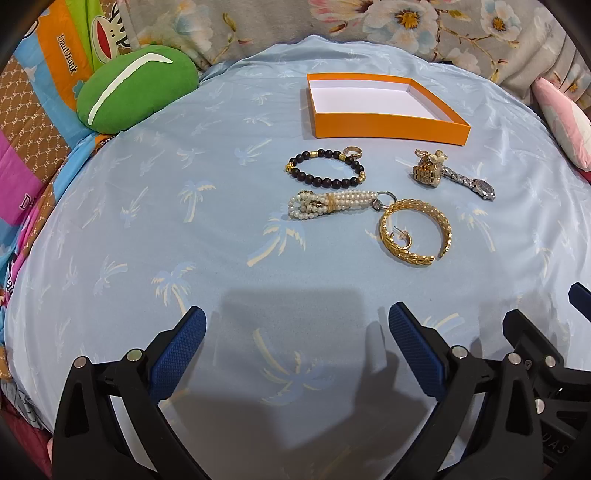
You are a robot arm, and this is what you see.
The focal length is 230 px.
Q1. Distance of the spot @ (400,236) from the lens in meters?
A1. Maybe 0.155 meters.

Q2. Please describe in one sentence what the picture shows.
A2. The picture shows a robotic gripper with two blue-padded fingers facing several pieces of jewellery and an open orange-edged box on a light blue sheet patterned with palm trees.

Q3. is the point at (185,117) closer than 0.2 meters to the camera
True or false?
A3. False

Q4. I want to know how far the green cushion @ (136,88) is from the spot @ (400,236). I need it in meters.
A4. 0.633 meters

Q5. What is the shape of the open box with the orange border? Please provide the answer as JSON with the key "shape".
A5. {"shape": "rectangular"}

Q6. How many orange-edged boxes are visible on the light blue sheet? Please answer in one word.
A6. One

